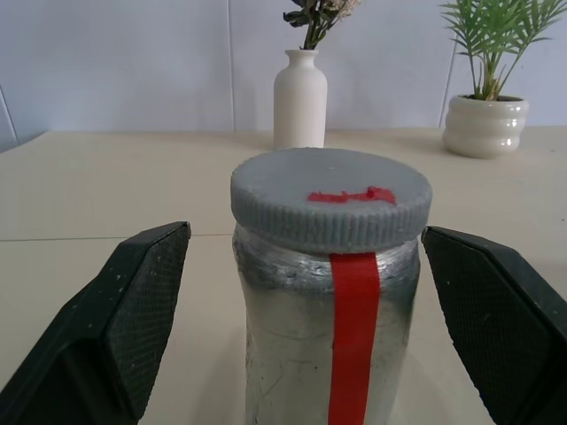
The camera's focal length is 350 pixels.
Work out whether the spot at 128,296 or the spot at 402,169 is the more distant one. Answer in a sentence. The spot at 402,169 sits farther back.
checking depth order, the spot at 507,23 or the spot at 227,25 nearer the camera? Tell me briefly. The spot at 507,23, it seems.
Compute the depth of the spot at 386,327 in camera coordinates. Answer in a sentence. I'd say 7.8 centimetres.
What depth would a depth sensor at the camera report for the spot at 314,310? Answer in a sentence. It's about 7.1 centimetres away.
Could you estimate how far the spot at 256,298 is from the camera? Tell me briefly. Somewhere near 8.1 centimetres.
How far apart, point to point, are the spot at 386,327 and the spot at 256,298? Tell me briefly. Somewhere around 3.0 centimetres.
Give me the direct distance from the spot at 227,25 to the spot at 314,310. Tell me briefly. 64.7 centimetres or so.
